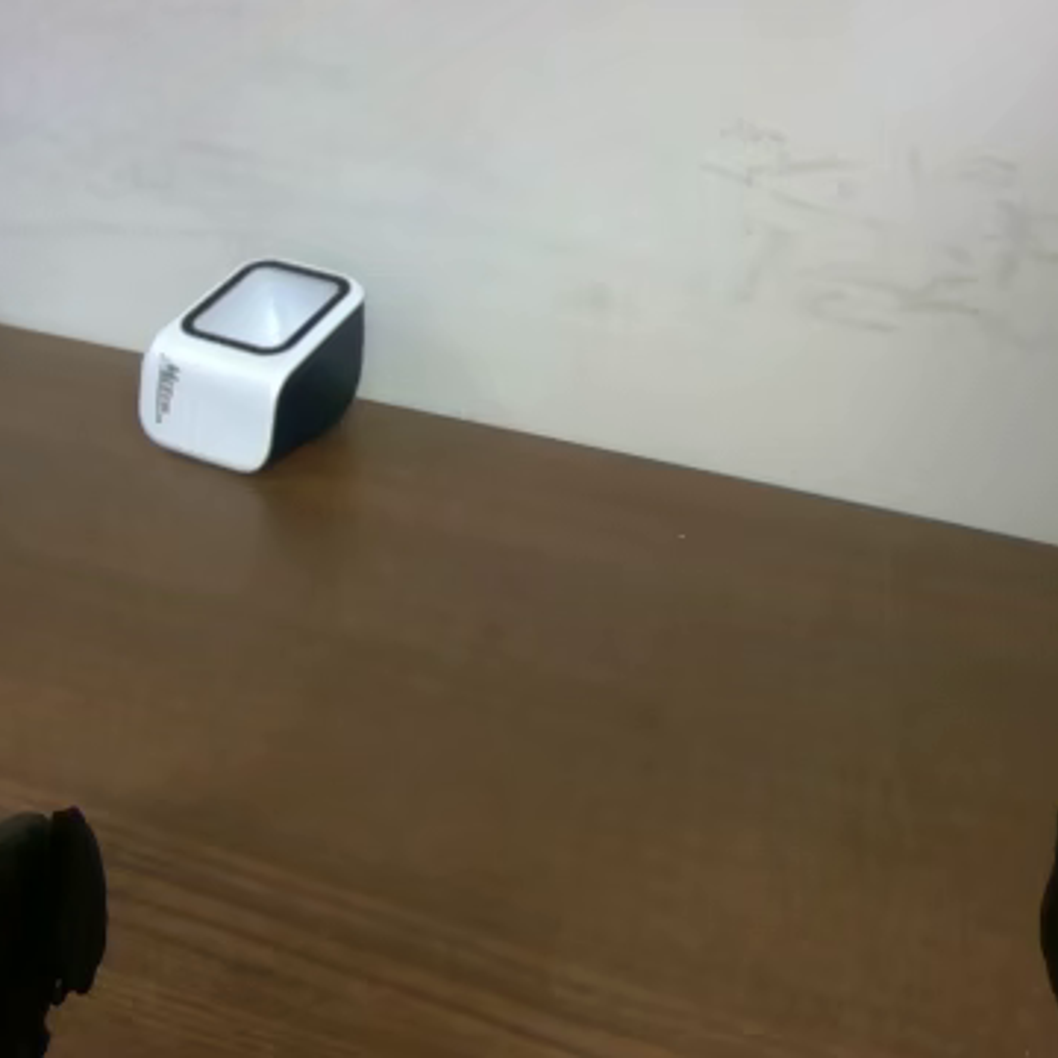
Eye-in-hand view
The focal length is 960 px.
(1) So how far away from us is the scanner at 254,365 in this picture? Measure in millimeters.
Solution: 522
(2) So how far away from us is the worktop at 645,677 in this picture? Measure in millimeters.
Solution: 424
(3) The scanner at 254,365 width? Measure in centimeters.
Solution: 12.4
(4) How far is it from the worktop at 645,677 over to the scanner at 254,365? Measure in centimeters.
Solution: 27.4
